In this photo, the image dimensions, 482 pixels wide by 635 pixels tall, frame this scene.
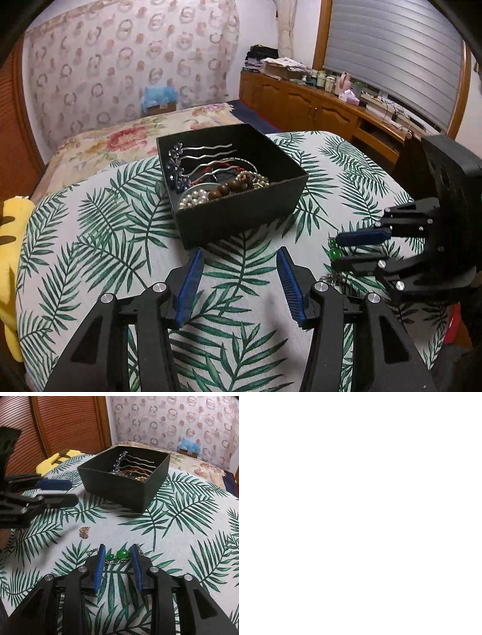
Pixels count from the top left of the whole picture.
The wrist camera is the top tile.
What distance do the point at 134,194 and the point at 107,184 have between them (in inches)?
2.32

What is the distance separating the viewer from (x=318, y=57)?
4.316 ft

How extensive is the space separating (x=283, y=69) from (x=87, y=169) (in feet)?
5.542

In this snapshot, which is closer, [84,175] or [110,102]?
[84,175]

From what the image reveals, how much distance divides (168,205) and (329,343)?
197mm

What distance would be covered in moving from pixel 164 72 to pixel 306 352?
214.5cm

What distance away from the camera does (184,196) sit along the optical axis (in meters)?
0.195

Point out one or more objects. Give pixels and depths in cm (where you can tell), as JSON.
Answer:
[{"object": "patterned headboard", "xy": [126, 60]}, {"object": "bed", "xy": [126, 139], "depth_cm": 87.3}, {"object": "window", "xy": [397, 54]}]

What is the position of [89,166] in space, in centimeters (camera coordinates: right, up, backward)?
(-75.5, 19.4, -67.8)

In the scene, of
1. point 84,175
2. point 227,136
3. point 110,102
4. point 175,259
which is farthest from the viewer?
point 110,102

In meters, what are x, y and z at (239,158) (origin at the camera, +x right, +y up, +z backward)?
(-0.002, 0.067, -0.259)

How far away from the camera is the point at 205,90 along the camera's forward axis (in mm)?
1762

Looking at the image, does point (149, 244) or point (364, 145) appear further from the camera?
point (364, 145)

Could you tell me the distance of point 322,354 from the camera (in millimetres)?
40

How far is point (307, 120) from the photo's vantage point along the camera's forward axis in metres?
1.352

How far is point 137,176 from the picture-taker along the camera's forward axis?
0.230 metres

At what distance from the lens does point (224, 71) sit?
1696 millimetres

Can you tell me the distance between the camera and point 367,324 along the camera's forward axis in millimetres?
50
